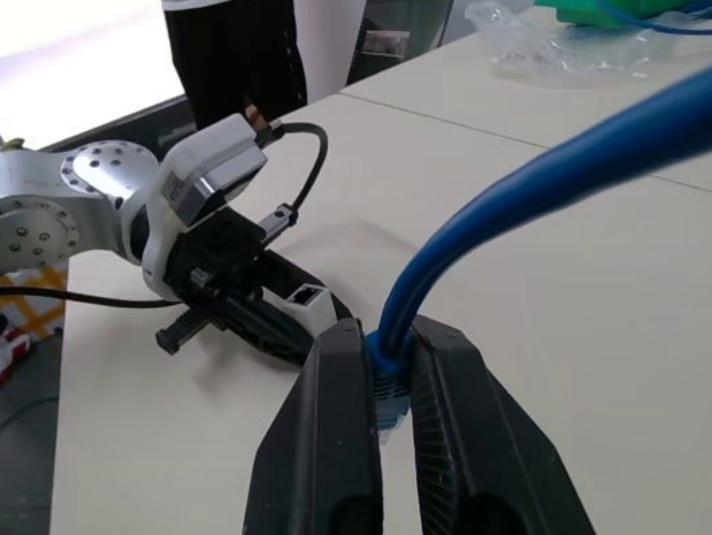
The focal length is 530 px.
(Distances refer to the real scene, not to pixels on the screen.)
need distance the point at x=237, y=252 to the point at x=375, y=49 1.046 m
How far would I have to move to get from the point at x=36, y=183 to the point at x=402, y=412 in a straight line? 0.272 m
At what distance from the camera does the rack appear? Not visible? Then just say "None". None
Give a pixel on the coupler, and its distance along the optical axis in m. Not visible? Then just say "None". x=305, y=293, 0.272 m
